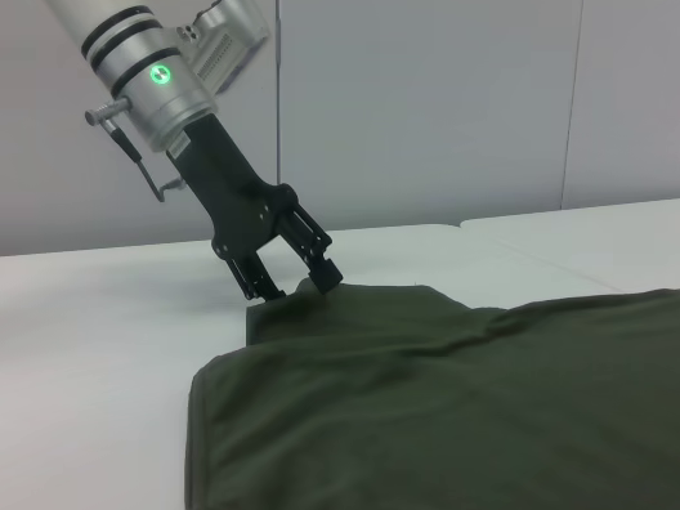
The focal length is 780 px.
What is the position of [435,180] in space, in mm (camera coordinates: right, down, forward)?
(117, -90, 950)

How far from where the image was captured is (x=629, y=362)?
1.694 ft

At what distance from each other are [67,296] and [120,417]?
8.92 inches

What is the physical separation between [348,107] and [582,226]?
0.308m

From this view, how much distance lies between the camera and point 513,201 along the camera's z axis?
99.8 cm

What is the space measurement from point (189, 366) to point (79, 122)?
0.380m

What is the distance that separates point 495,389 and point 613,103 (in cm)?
66.1

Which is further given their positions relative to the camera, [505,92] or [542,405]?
[505,92]

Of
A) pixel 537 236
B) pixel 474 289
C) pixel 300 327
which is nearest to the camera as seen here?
pixel 300 327

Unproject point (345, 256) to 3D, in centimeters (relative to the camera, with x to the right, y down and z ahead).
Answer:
(0.6, 0.2, 76.9)

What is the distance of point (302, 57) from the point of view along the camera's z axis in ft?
2.787

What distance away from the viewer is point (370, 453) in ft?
1.281

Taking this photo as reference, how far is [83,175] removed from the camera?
794mm

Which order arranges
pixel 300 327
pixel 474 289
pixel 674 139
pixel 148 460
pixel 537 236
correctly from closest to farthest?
1. pixel 148 460
2. pixel 300 327
3. pixel 474 289
4. pixel 537 236
5. pixel 674 139

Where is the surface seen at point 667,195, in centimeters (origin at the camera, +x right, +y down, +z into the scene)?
(44.8, -8.2, 108.1)

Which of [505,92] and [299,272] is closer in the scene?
[299,272]

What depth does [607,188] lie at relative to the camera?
3.423 feet

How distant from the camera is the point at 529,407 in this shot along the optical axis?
0.445 m

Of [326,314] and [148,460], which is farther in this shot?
[326,314]

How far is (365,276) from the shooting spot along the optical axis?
0.706 m

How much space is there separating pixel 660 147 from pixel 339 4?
0.490 metres

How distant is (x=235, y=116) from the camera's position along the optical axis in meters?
0.841

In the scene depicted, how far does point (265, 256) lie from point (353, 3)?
304 mm
